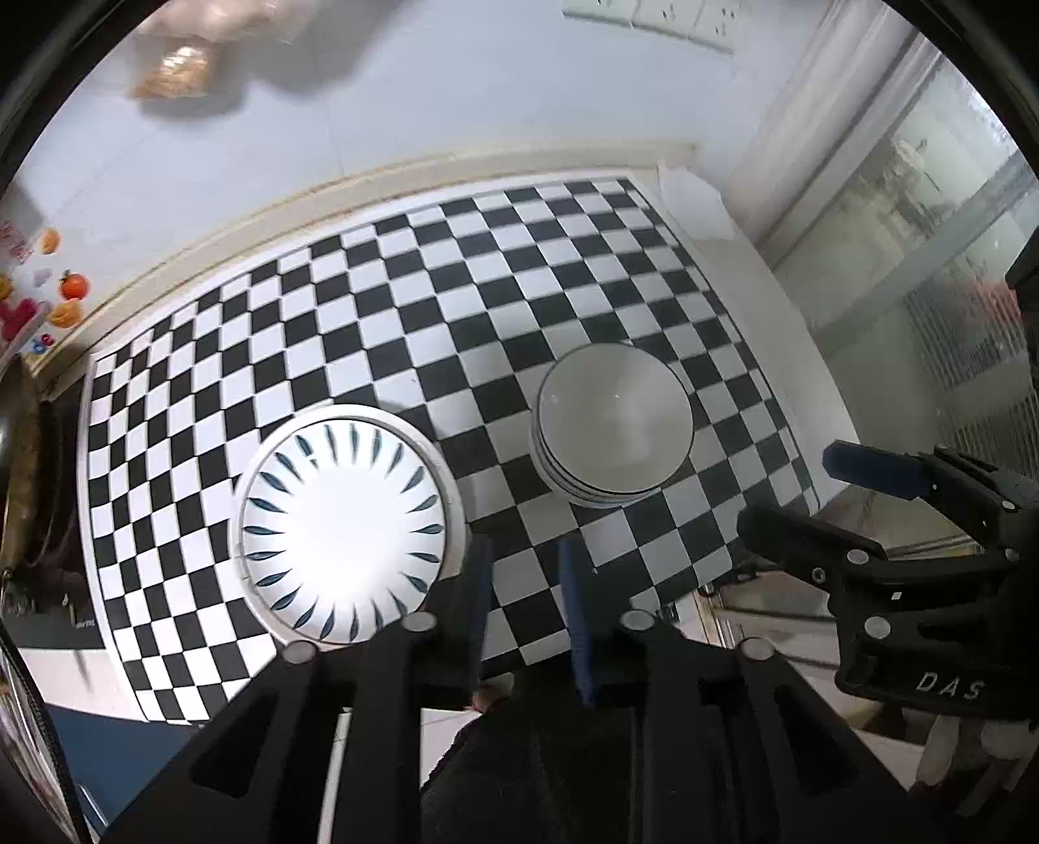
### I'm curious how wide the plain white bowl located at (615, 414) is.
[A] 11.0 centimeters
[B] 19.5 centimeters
A

